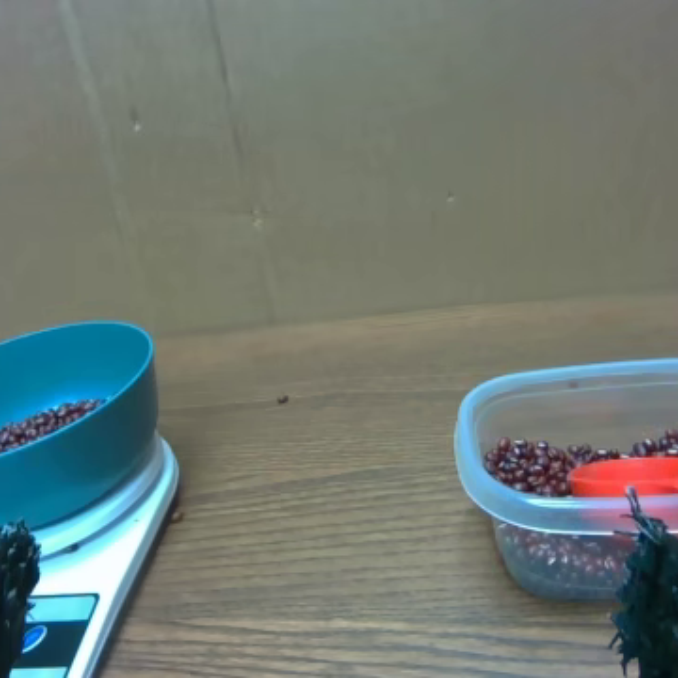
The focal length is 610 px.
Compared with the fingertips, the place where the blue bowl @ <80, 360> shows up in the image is higher.
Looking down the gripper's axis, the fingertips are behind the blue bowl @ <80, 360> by 32.6 cm.
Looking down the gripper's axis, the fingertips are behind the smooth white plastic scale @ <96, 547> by 19.2 cm.
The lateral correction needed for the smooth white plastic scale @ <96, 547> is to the left.
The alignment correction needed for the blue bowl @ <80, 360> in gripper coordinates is 19.0 cm left and 13.1 cm down.
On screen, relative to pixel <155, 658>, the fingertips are higher.
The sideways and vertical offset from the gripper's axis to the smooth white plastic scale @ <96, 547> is 13.7 cm left and 18.1 cm down.
